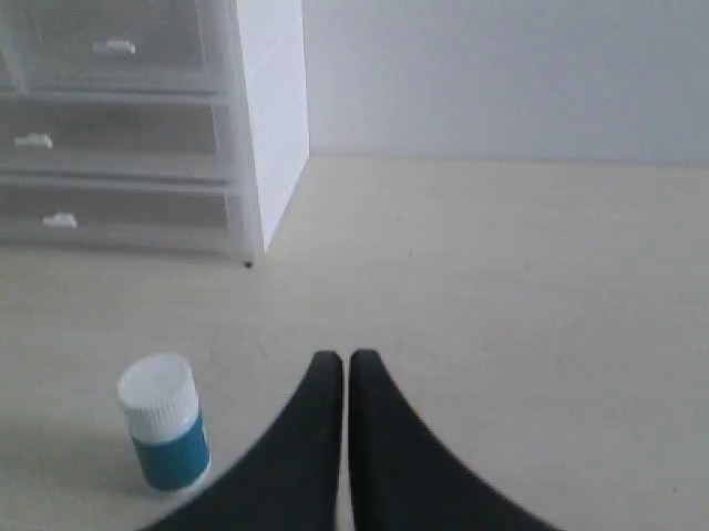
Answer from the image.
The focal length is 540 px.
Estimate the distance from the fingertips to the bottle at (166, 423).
about 18.8 centimeters
